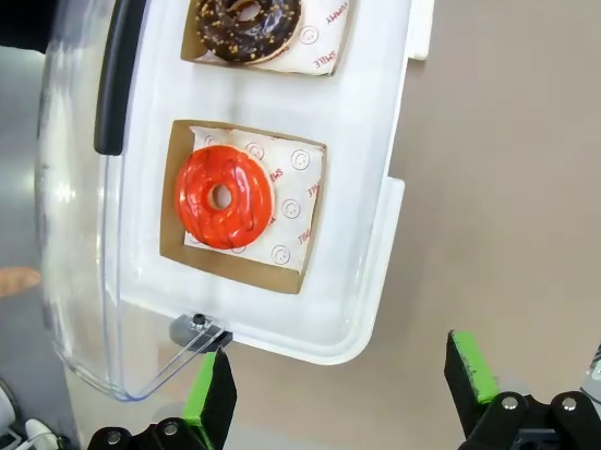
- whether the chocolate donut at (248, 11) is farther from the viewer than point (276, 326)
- No.
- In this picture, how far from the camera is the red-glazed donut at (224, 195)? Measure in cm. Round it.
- About 36 cm.
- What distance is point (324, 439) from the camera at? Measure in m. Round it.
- About 0.40 m.
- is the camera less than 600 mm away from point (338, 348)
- Yes.
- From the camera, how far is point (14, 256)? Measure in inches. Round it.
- About 67 in.
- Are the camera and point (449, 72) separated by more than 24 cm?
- Yes.
